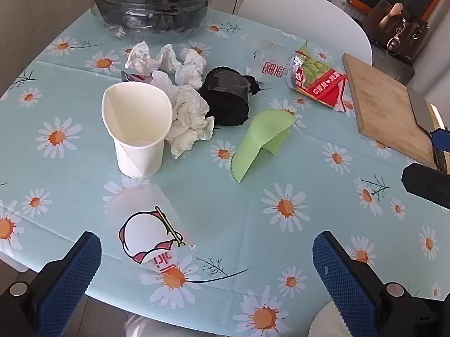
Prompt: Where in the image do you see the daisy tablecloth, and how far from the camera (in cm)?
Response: (x=70, y=165), 28.5 cm

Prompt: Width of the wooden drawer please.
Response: not in this picture

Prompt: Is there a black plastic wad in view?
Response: yes

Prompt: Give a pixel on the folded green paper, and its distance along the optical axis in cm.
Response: (x=262, y=139), 25.4 cm

